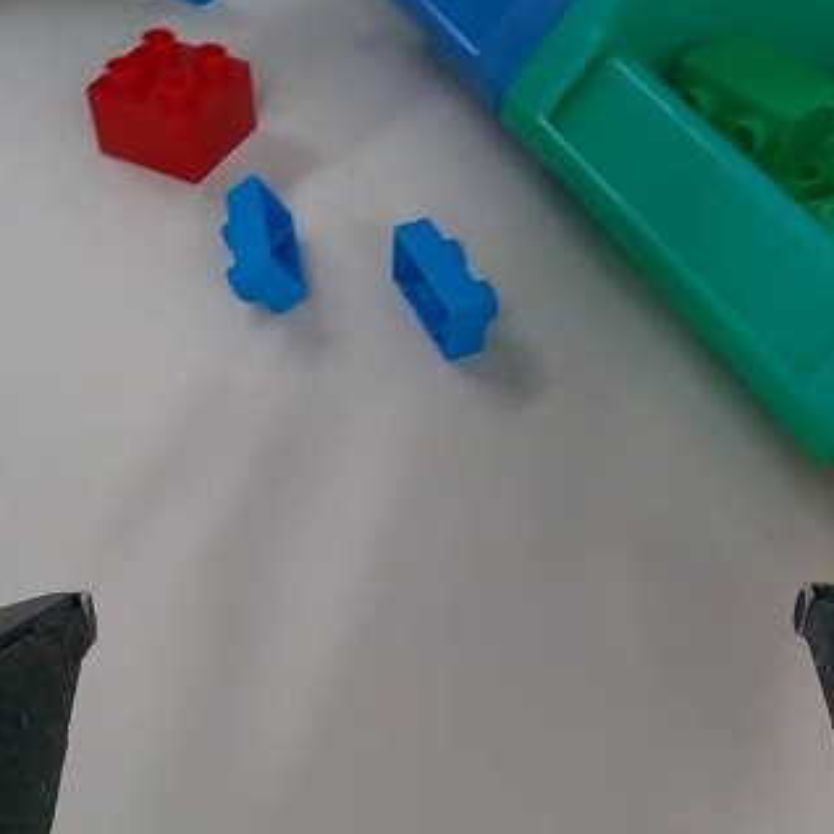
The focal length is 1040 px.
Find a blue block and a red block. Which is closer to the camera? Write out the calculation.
Blue block: at (455, 305), depth ≈ 21.9 cm
Red block: at (174, 100), depth ≈ 25.2 cm
Comparison: 21.9 < 25.2
Closer: blue block
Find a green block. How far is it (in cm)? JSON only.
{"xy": [780, 302], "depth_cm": 19.3}
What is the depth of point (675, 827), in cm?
16.5
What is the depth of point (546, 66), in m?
0.228
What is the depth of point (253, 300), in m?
0.235
